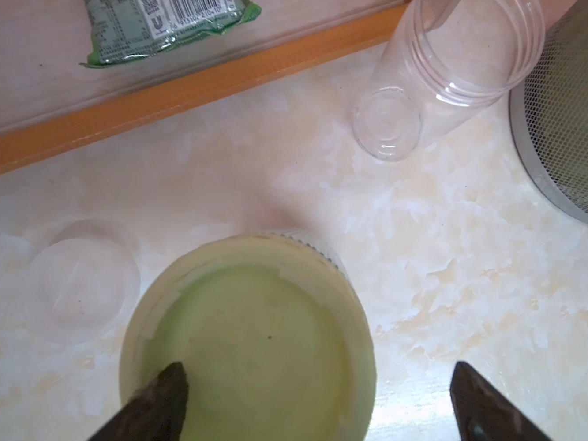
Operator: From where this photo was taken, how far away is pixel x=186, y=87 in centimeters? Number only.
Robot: 21.5
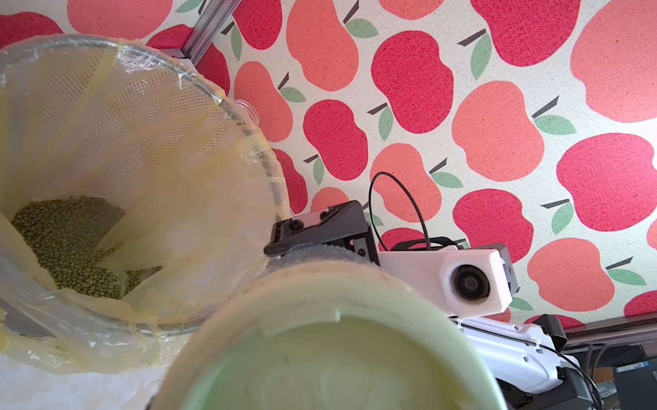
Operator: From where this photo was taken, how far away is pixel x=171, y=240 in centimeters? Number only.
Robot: 35.9
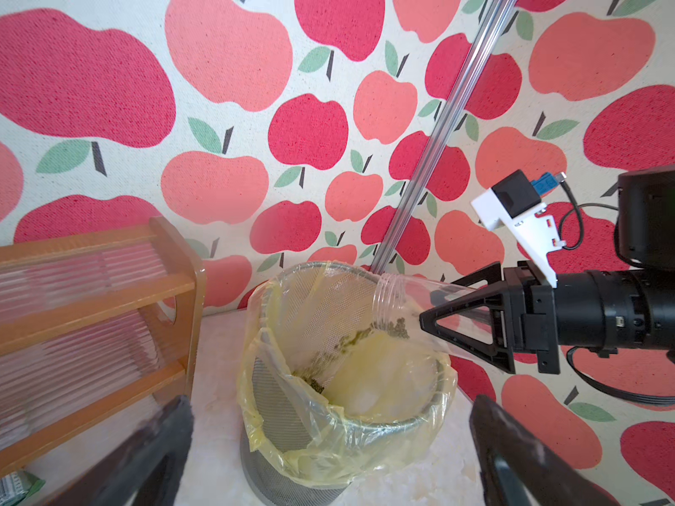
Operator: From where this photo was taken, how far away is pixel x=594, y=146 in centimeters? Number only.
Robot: 53.7
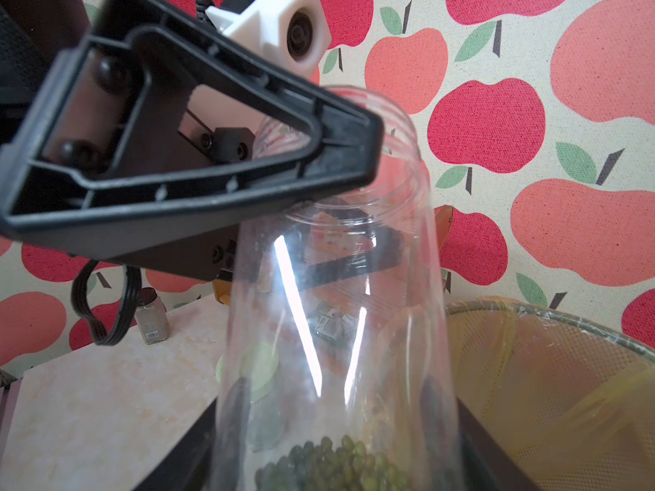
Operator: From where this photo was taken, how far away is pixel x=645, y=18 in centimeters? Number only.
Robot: 30.2
